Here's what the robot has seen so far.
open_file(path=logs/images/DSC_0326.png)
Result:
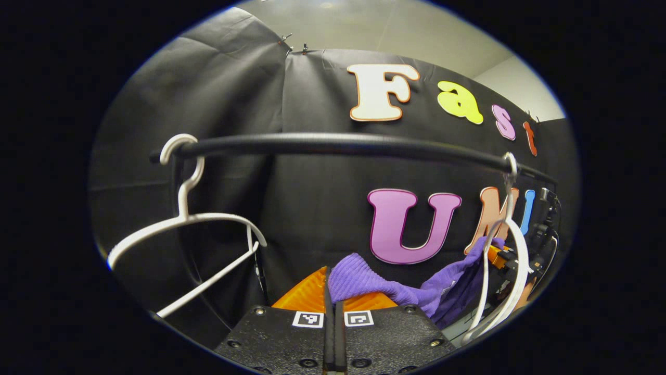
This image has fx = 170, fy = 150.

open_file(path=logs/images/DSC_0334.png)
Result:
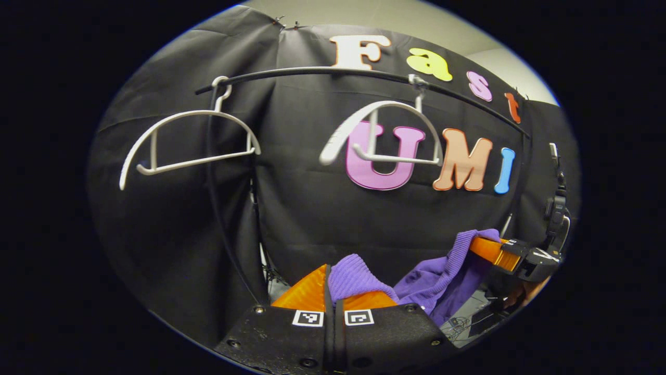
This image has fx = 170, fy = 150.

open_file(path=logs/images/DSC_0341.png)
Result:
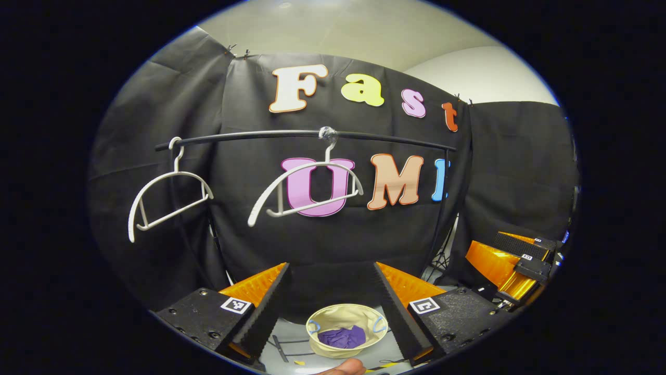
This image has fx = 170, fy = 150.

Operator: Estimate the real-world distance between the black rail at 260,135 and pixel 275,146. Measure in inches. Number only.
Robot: 14.6
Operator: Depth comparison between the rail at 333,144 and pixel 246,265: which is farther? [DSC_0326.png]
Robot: pixel 246,265
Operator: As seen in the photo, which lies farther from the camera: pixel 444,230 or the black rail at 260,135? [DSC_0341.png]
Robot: pixel 444,230
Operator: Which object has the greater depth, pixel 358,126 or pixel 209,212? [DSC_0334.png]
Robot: pixel 358,126
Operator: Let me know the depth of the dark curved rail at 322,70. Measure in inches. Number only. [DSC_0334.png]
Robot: 7.9
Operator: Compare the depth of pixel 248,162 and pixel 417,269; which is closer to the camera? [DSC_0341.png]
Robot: pixel 248,162
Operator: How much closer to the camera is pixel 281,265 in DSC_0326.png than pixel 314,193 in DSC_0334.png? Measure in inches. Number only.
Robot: 7.4
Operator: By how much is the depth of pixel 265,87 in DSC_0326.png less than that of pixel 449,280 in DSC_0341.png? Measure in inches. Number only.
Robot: 26.5
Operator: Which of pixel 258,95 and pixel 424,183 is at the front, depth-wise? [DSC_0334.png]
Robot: pixel 258,95
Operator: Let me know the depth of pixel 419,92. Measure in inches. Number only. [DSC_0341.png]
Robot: 29.1
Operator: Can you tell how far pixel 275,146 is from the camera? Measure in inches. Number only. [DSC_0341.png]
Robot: 25.6
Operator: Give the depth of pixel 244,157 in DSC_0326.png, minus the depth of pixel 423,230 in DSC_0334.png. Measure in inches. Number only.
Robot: -11.7
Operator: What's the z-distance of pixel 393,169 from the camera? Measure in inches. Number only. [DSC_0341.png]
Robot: 29.4
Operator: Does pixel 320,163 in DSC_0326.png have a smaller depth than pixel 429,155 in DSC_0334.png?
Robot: yes
